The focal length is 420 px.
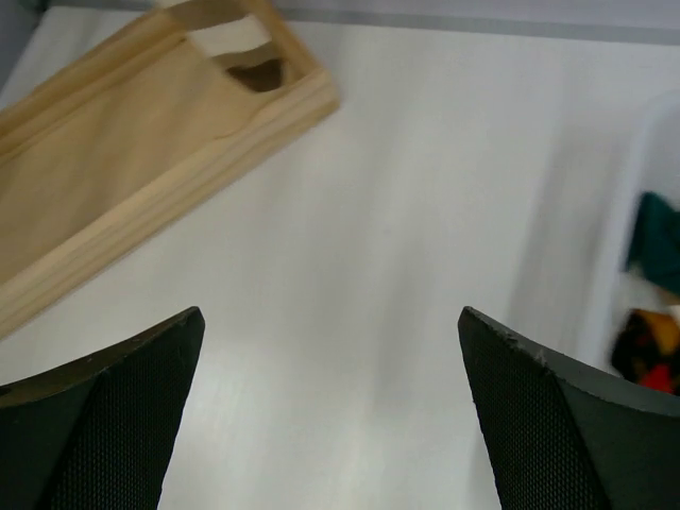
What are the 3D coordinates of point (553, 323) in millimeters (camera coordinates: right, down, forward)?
(174, 53, 338)

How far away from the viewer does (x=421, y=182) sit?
15.85 inches

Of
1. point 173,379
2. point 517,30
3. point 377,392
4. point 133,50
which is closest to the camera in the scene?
point 173,379

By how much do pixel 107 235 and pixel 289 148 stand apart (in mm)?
204

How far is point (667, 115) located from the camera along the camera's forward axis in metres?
0.27

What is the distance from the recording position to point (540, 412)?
9.2cm

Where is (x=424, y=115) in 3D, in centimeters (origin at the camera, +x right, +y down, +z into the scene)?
(8.7, -14.7, 42.5)

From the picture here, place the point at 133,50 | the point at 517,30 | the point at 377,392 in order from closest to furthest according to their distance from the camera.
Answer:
1. the point at 377,392
2. the point at 517,30
3. the point at 133,50

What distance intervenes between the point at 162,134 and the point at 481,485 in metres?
0.48

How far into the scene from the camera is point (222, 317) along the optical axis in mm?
402

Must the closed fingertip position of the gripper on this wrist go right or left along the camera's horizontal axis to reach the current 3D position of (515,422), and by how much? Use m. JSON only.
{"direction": "right", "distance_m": 0.048}

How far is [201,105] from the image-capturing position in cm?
48.5

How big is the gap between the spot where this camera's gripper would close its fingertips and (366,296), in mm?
231

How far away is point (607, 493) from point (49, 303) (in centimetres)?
51.4

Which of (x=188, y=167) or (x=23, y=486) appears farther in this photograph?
(x=188, y=167)

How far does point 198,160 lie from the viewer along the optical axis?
1.325 ft

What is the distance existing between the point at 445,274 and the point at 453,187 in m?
0.09

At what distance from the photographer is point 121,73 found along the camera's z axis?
20.27 inches

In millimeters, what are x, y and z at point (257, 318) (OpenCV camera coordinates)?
(-78, 56, 394)

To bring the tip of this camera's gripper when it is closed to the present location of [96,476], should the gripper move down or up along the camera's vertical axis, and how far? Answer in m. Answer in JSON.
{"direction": "down", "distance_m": 0.024}

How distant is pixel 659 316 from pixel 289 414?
0.968ft

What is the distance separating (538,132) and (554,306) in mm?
169

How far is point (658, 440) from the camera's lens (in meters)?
0.06

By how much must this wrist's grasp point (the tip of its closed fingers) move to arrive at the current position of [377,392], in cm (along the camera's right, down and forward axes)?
(3.6, 9.3, 20.1)

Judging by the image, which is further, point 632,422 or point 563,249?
point 563,249

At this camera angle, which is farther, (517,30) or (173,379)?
(517,30)

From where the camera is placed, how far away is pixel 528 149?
39.0cm
